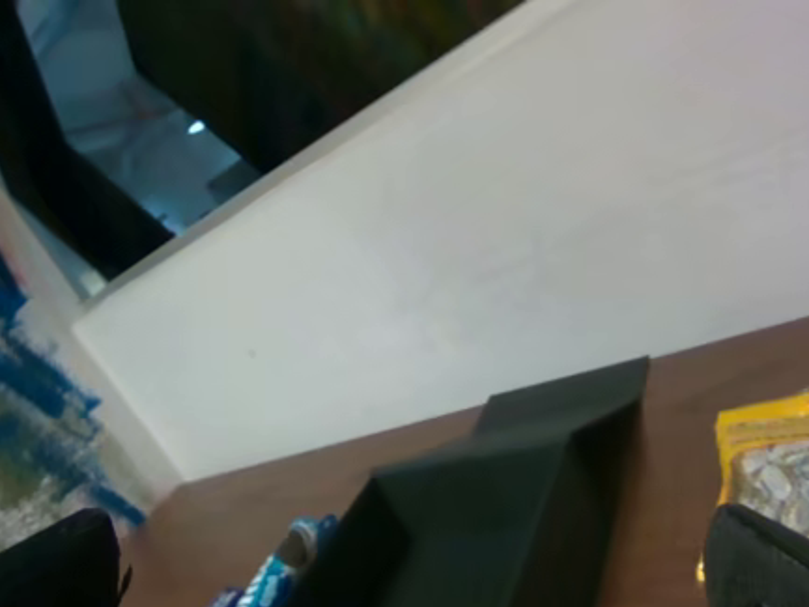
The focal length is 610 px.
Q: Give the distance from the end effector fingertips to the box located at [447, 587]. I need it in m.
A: 0.424 m
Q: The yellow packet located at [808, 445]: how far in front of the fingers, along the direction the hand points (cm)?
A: 24.2 cm
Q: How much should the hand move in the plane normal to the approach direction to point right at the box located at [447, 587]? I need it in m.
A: 0.034 m to the right, then 0.314 m down
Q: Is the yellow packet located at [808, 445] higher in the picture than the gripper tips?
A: Yes
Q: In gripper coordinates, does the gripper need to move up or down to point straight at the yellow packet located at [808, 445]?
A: Down
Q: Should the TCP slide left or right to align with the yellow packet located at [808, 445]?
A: Right
